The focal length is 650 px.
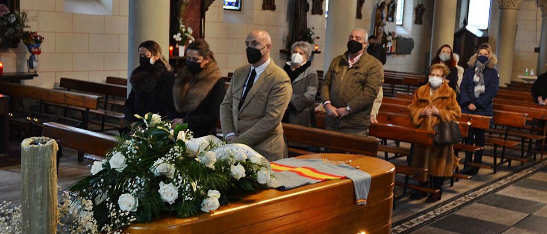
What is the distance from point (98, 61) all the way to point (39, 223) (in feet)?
31.2

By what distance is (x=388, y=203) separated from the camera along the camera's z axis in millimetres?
3561

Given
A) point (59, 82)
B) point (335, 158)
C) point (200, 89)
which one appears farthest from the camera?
point (59, 82)

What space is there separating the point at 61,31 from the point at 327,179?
8.22 m

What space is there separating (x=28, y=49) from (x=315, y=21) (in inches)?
328

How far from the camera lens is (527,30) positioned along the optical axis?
72.3 ft

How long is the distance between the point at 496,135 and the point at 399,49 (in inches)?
365

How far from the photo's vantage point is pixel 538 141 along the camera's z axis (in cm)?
1010

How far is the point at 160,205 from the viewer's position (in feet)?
8.04

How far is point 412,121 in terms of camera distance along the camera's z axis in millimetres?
6301

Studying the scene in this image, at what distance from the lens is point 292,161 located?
363cm

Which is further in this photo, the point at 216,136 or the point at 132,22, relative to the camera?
the point at 132,22

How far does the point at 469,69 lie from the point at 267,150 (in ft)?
15.0

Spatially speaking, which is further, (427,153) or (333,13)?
(333,13)

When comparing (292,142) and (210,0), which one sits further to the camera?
(210,0)

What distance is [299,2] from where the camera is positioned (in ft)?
50.3

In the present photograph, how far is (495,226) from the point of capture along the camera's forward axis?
5.48m

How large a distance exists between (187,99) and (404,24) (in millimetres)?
17121

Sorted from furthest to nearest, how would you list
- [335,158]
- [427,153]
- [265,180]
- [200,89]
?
[427,153] → [200,89] → [335,158] → [265,180]

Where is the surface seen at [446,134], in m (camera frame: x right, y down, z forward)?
(1.64, 0.17, 6.11)

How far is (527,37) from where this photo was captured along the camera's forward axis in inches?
870

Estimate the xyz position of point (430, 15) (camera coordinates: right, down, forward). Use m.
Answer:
(5.33, -3.44, 21.84)

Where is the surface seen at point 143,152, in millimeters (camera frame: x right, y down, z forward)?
(-519, 143, 2580)
